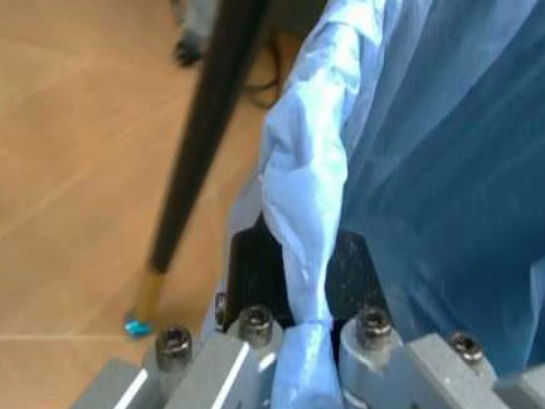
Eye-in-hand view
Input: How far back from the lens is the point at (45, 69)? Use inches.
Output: Roughly 26.0 in from the viewpoint.
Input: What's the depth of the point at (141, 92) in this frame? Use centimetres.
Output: It's about 72.0 cm away.
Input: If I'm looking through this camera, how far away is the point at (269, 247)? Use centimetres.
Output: It's about 12.2 cm away.
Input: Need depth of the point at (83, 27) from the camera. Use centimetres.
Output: Approximately 74.1 cm.
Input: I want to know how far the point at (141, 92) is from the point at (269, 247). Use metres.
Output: About 0.661 m, straight-line.
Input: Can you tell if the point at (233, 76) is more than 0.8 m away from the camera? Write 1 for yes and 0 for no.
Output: 0
